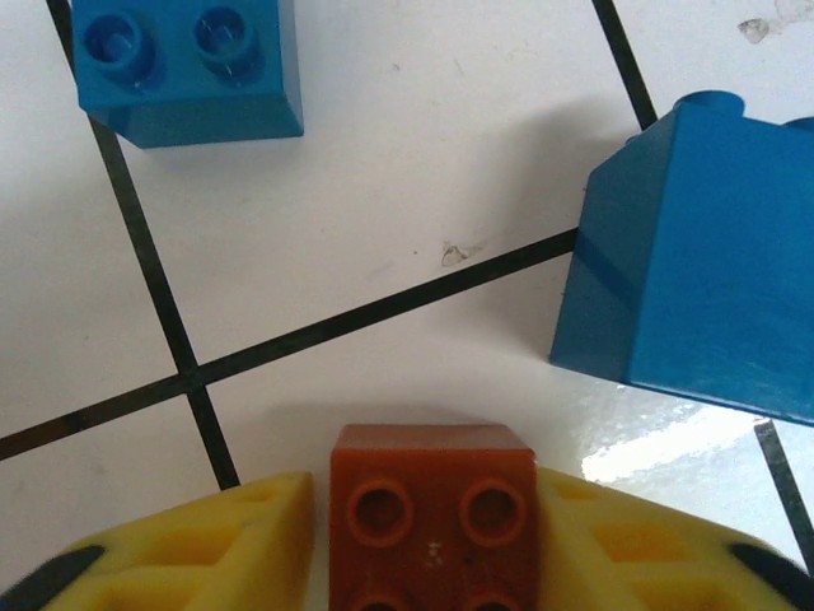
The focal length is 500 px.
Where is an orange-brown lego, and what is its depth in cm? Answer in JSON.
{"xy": [434, 503], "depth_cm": 7.4}
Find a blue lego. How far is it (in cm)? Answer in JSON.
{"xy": [688, 302], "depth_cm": 6.6}
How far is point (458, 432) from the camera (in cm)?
8.8
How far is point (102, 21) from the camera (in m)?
0.074
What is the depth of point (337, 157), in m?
0.096
